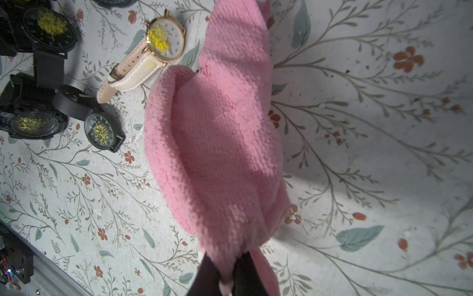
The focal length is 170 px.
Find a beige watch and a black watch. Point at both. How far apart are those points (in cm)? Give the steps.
Beige watch: at (160, 48), depth ~ 14.1 cm
Black watch: at (73, 102), depth ~ 17.5 cm
Difference across the image ~ 11.1 cm
Depth difference = 17.5 - 14.1 = 3.4 cm
Straight-line distance = sqrt(difference across the image**2 + depth difference**2) = sqrt(11.1**2 + 3.4**2) = 11.6 cm
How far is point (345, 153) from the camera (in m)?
0.12
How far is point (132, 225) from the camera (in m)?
0.21
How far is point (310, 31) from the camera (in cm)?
12.0
